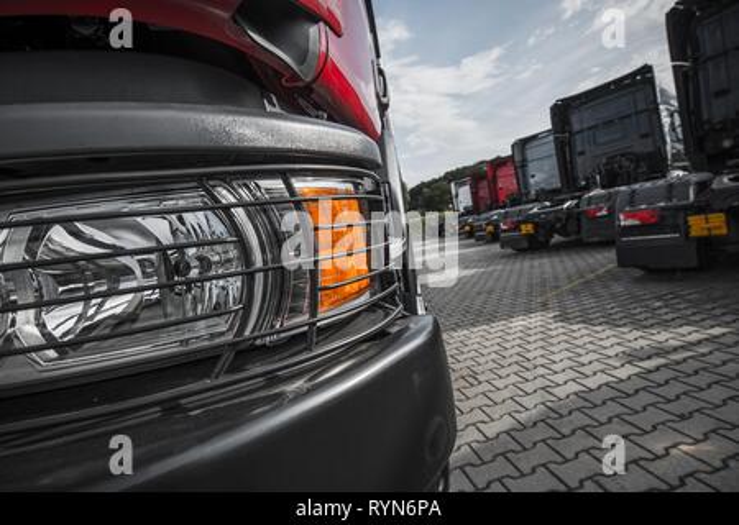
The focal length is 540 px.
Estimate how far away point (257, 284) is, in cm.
90.9
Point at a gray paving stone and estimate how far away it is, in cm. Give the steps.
Pixel: (631, 481)
Edge pixels: (595, 481), (669, 488)
Span in the image = √((669 − 595)² + (488 − 481)²) = 74 px
True span ≈ 17.8 cm
Distance from the camera = focal length × true span / span in the image = 540 × 17.8 / 74 = 129.9 cm
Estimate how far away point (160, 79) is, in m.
0.920
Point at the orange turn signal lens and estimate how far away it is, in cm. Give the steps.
Pixel: (339, 245)
Edge pixels: (330, 187), (347, 302)
Span in the image = √((347 − 330)² + (302 − 187)²) = 116 px
True span ≈ 21.4 cm
Distance from the camera = focal length × true span / span in the image = 540 × 21.4 / 116 = 99.6 cm
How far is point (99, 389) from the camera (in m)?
0.865
